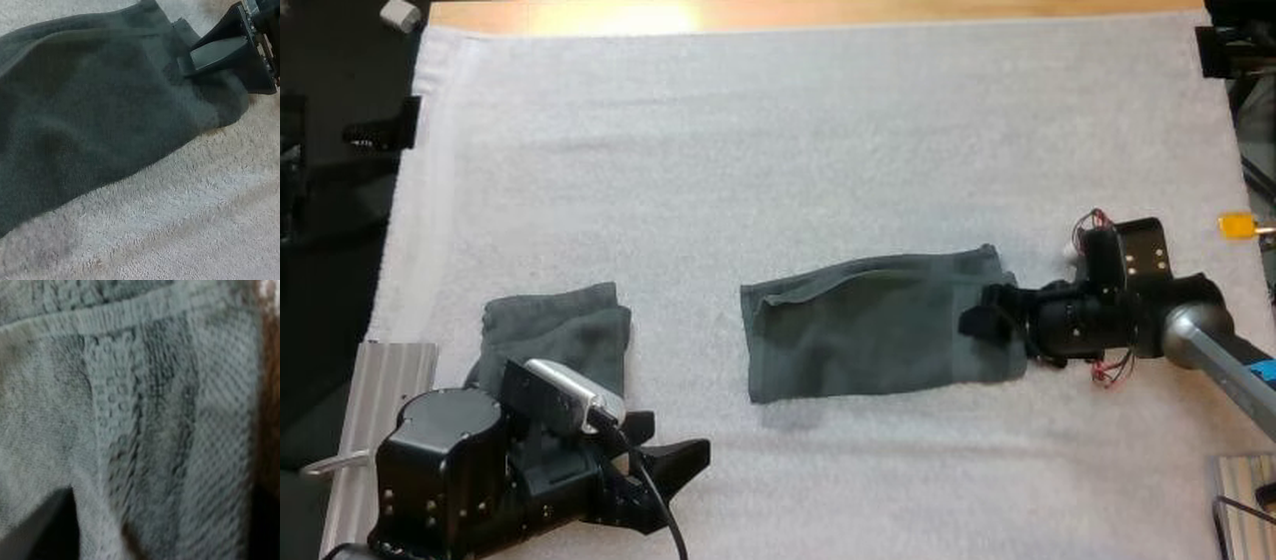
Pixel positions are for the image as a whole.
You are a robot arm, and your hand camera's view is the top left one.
In camera coordinates, the towel at pixel (57, 136) has a depth of 0.370 m.
In camera coordinates, pixel (252, 7) has a depth of 0.388 m.
In camera coordinates, pixel (106, 5) has a depth of 0.452 m.
In camera coordinates, pixel (98, 263) has a depth of 0.347 m.
In camera coordinates, pixel (35, 244) has a depth of 0.333 m.
In camera coordinates, pixel (240, 91) has a depth of 0.456 m.
The depth of pixel (184, 262) is 0.377 m.
From the lens, pixel (9, 219) is about 0.331 m away.
